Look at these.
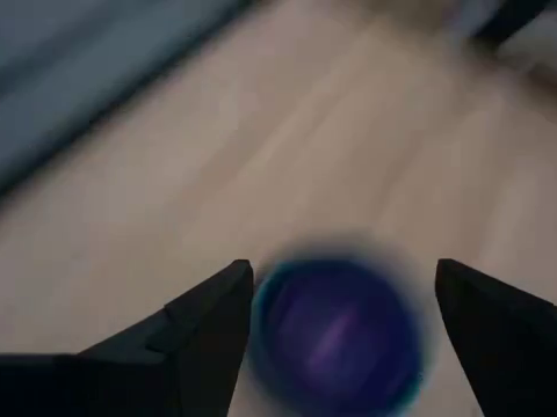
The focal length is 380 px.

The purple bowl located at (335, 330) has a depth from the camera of 31.6 cm.
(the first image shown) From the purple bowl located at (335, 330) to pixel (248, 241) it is 13.9 cm.
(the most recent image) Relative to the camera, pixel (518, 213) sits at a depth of 44.6 cm.
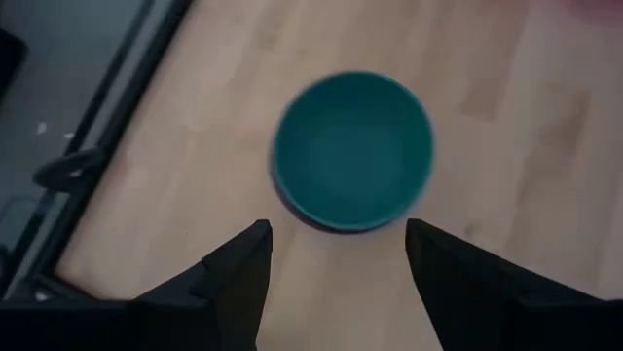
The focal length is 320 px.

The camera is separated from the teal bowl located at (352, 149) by 33.0 cm.
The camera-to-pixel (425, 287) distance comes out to 9.3 cm.
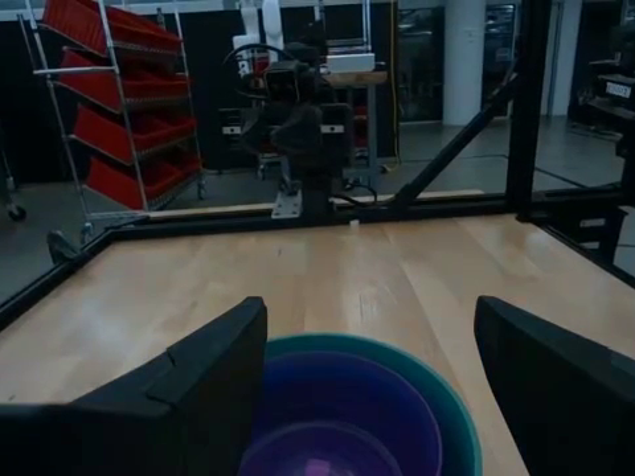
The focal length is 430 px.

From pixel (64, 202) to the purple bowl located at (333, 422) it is 427.3 cm.
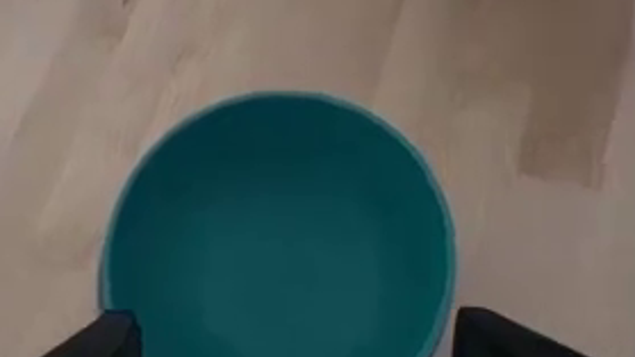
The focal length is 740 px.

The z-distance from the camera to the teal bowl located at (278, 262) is 35.1 cm.
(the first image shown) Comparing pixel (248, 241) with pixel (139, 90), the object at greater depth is pixel (139, 90).
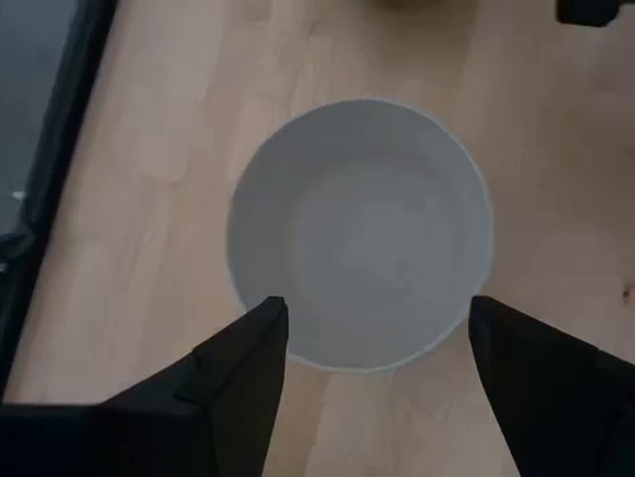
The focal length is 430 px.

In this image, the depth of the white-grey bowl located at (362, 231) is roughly 32.0 cm.
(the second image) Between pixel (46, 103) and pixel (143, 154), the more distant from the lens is pixel (46, 103).
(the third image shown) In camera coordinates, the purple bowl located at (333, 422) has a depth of 24.3 cm.
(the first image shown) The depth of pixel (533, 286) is 40.4 cm.
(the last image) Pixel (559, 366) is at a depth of 6.8 cm.
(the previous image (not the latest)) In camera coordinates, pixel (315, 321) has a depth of 33.9 cm.
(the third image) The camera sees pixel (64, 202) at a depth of 386.2 cm.
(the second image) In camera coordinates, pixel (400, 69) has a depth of 40.3 cm.
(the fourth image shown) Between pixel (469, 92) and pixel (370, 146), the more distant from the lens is pixel (469, 92).
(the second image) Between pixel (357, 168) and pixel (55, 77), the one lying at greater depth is pixel (55, 77).
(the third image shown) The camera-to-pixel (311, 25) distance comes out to 362.9 cm.
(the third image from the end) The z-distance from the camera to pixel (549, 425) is 7.5 cm.
